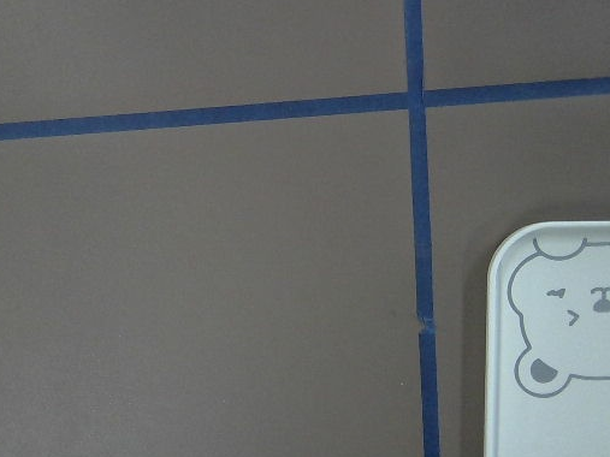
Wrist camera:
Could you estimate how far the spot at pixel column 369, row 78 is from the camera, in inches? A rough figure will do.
13 inches
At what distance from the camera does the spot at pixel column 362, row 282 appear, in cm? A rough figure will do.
35 centimetres
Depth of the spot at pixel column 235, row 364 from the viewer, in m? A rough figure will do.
0.35 metres
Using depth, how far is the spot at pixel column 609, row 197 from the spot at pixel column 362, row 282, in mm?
153 millimetres
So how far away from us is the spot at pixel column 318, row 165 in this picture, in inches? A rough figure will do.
13 inches
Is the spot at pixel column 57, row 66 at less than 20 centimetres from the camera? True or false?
false
